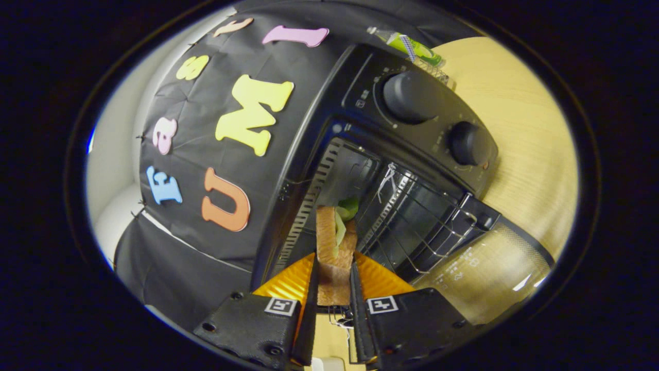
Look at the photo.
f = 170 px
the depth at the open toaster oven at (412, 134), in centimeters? 9.9 cm
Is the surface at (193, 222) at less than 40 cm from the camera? no
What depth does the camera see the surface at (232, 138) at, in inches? 22.2 in
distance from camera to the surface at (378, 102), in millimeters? 87 mm
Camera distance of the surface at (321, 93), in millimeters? 79 mm
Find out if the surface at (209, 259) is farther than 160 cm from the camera no
